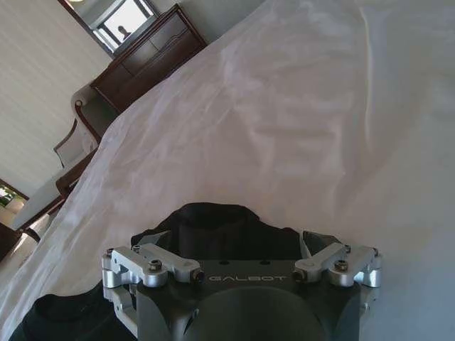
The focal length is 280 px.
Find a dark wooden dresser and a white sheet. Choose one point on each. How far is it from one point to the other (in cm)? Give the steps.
Dark wooden dresser: pixel (171, 40), depth ≈ 257.5 cm
White sheet: pixel (310, 118), depth ≈ 33.5 cm
Difference in the image plane ≈ 130.1 cm
Depth difference = 257.5 − 33.5 = 224.0 cm
Distance = √(difference in the image plane² + depth difference²) = √(130.1² + 224.0²) = 259.0 cm
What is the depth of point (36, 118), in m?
3.316
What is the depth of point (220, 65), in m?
0.774
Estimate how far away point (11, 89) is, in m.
3.123
